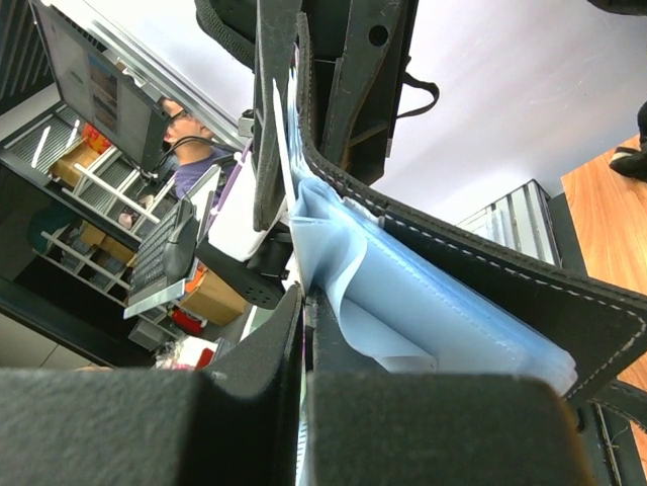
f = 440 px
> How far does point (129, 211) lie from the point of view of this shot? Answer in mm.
4258 millimetres or so.
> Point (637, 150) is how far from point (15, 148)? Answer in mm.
~4770 millimetres
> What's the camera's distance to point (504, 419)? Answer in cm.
3.1 centimetres, roughly.
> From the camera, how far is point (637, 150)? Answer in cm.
It's 54.3 centimetres away.
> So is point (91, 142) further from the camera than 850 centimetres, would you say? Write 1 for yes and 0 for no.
0
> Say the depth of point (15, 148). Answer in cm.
Approximately 397.4 centimetres.
